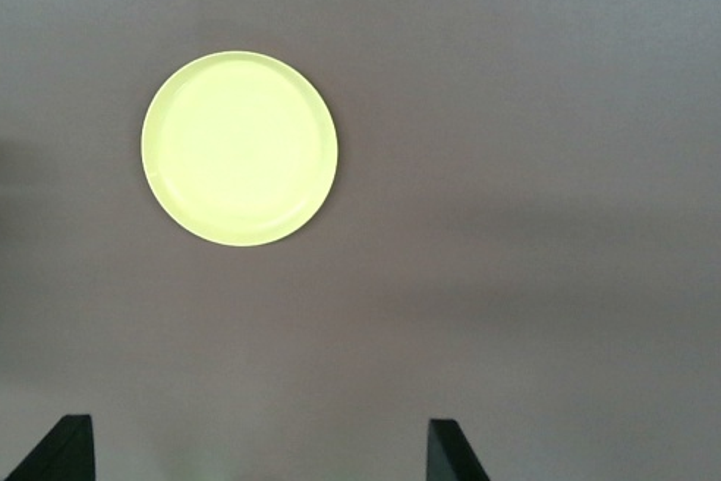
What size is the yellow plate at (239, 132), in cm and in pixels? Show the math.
Physical span ≈ 18.5 cm
Edges: (169, 79), (308, 218)
Span in pixels = √((308 - 169)² + (218 - 79)²) = 197 px
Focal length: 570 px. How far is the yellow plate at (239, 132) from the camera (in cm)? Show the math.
Depth = focal length × physical span / span in pixels = 570 × 18.5 / 197 = 53.5 cm
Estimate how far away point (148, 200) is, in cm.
56.9
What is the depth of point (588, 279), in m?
0.586
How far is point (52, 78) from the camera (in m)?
0.534
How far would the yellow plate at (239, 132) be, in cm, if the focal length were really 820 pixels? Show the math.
Depth = focal length × physical span / span in pixels = 820 × 18.5 / 197 = 77.0 cm
